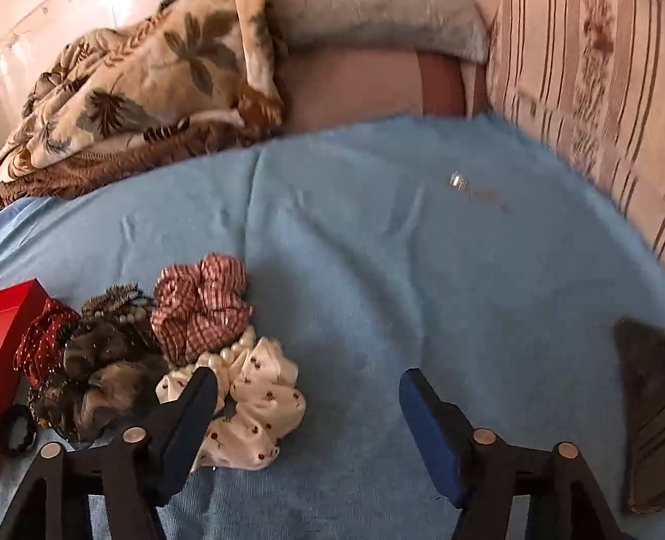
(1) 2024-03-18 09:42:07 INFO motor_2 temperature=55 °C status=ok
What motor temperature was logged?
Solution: The logged temperature of motor_2 was 55 °C.
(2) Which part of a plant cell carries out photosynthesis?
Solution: The chloroplast
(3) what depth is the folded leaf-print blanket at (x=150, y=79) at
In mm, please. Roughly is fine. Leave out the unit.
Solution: 366
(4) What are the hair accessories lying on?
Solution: A blue cloth
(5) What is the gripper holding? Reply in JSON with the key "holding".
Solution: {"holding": null}
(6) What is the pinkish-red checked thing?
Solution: It is a fabric scrunchie.
